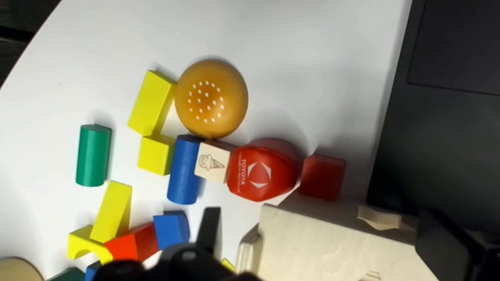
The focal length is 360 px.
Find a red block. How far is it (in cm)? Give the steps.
Position in the image: (324, 167)
Edges: (302, 172), (342, 181)
Size in pixels = sqrt((342 - 302)^2 + (181 - 172)^2) = 41 px
True size ≈ 3.1 cm
Distance = focal length * true size / size in pixels = 360 * 3.1 / 41 = 27.2 cm
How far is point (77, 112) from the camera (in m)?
0.386
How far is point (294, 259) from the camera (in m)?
0.186
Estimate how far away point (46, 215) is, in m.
0.435
